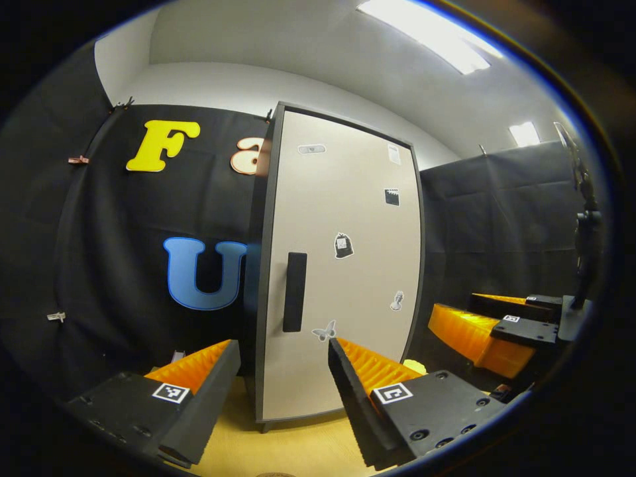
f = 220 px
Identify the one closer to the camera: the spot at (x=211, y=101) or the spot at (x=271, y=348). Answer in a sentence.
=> It's the spot at (x=271, y=348).
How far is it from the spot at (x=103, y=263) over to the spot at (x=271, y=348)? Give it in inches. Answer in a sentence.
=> My estimate is 29.1 inches.
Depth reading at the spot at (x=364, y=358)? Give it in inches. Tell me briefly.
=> Close to 4.5 inches.
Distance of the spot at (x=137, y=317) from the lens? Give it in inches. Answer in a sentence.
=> It's about 20.7 inches away.
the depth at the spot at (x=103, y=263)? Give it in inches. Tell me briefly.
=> Close to 18.8 inches.
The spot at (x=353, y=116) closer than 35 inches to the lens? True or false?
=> False
